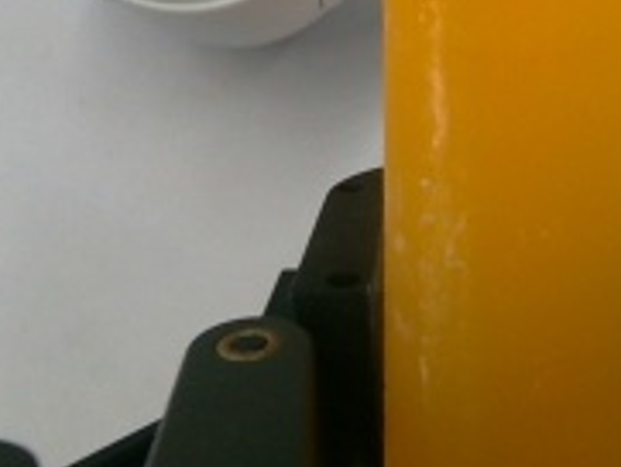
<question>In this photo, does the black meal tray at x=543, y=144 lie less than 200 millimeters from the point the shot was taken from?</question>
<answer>I can't find the black meal tray in this picture.</answer>
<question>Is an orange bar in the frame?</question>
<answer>Yes</answer>
